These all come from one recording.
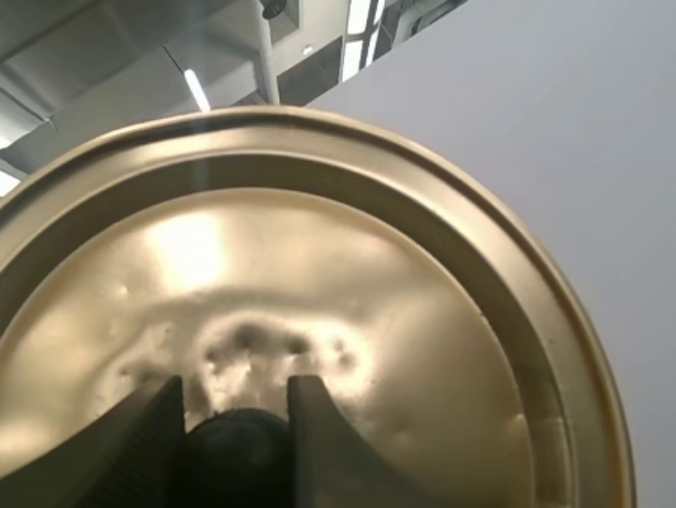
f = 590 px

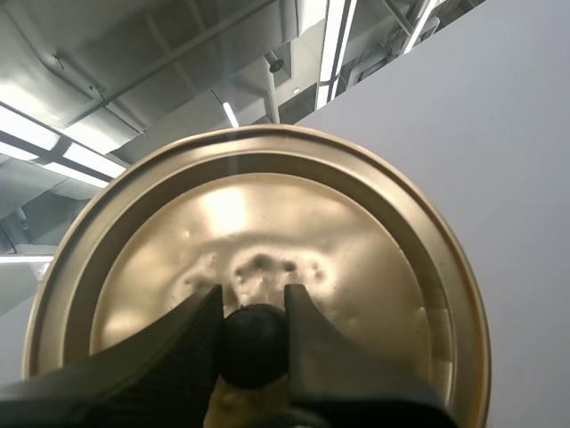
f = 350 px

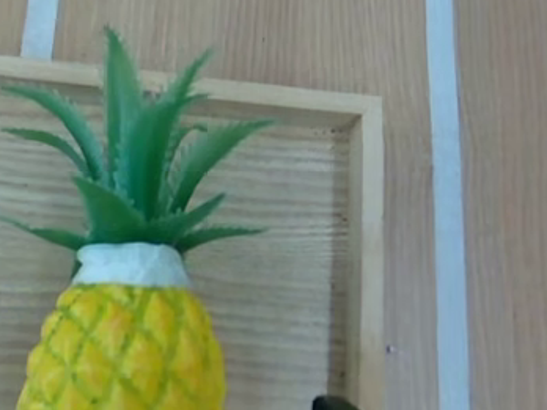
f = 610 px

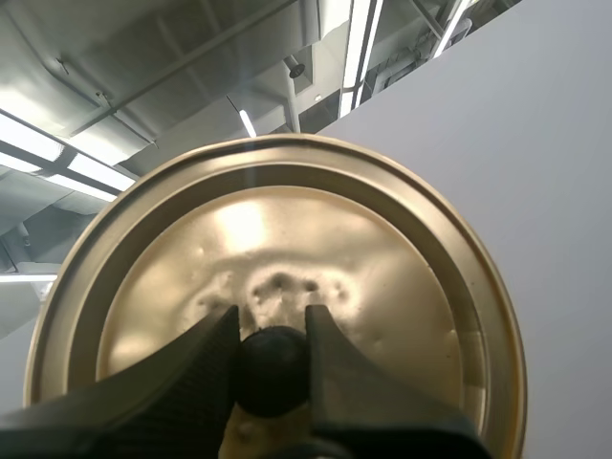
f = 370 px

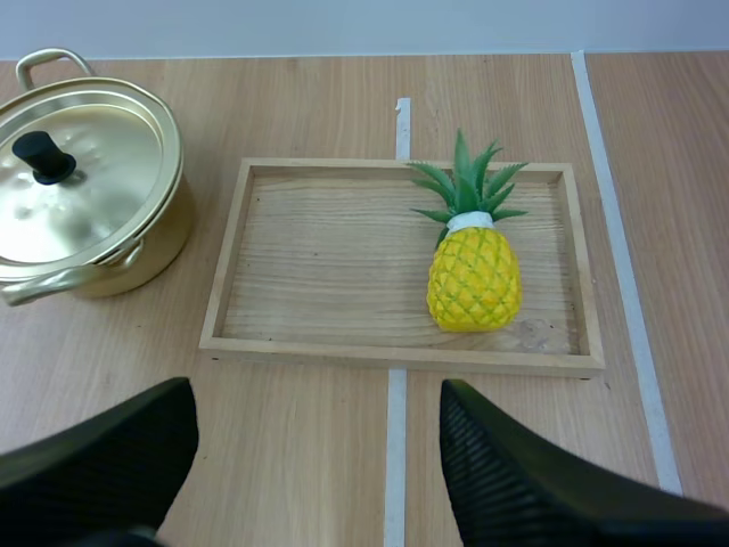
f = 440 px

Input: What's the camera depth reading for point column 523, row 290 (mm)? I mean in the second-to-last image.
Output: 334
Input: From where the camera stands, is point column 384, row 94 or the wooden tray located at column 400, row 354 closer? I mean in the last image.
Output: wooden tray located at column 400, row 354
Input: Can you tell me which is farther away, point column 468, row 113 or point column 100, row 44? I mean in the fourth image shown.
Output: point column 100, row 44
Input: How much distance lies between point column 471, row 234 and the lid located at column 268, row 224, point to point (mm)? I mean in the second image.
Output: 254
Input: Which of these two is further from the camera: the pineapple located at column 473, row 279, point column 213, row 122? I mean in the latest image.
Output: point column 213, row 122
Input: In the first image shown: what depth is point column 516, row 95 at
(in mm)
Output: 373
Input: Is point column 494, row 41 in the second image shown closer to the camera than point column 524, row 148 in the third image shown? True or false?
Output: False
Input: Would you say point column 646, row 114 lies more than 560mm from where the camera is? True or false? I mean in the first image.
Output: False
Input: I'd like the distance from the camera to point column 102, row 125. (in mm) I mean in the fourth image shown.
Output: 1574
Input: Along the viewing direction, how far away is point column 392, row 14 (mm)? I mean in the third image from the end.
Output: 266
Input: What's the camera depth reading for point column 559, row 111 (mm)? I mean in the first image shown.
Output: 369
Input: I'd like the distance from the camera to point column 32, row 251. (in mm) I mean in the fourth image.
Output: 2142
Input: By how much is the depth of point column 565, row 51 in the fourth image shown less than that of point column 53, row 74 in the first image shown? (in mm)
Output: 1231
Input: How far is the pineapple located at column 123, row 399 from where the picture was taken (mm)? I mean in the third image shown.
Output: 141
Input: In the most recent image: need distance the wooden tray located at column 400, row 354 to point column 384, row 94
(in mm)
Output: 254
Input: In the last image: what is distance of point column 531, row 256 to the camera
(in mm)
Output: 321
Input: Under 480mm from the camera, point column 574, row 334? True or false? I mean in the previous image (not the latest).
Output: True
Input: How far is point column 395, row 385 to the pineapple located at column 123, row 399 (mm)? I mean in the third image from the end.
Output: 115
